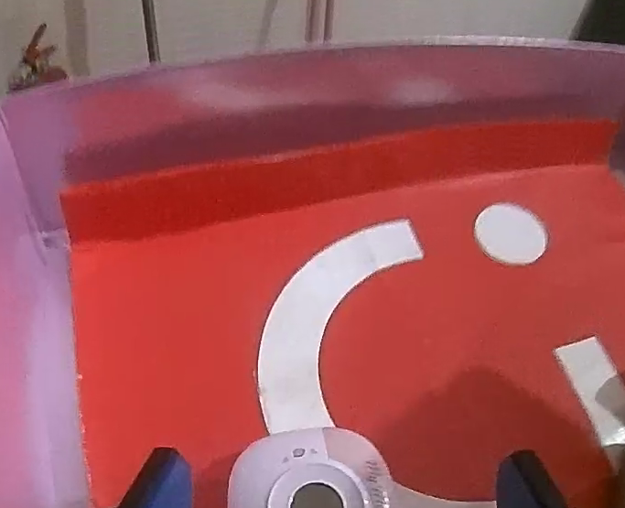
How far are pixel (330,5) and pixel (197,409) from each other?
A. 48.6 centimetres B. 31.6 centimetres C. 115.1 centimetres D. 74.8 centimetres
C.
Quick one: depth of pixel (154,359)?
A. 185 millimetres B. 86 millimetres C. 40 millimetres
A.
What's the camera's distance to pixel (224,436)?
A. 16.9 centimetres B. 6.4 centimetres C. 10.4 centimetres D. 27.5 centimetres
A.
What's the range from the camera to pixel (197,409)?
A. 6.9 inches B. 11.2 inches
A.
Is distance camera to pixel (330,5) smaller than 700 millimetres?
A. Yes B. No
B.
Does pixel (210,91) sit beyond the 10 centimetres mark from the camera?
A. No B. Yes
B.
